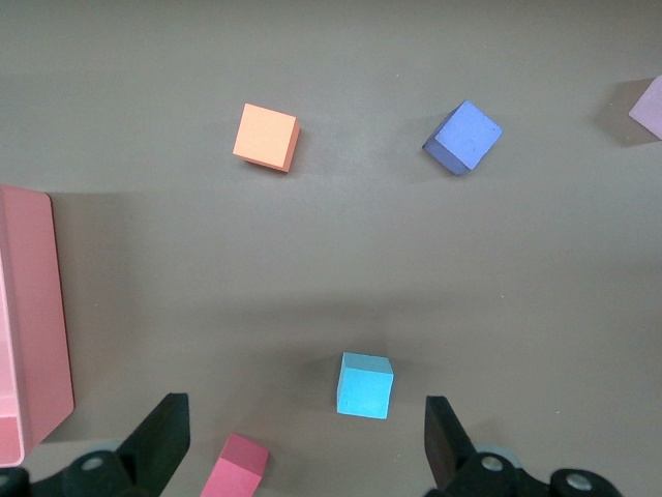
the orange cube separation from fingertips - 35.4 centimetres.
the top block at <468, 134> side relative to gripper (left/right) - Right.
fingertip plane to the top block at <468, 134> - 31.0 centimetres.
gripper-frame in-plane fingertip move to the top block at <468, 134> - Right 16.3 centimetres and up 17.2 centimetres.
